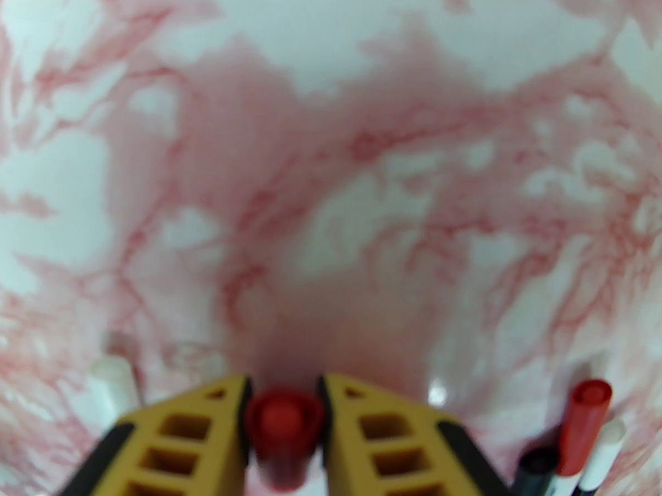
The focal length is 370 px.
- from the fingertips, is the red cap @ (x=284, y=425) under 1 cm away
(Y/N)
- N
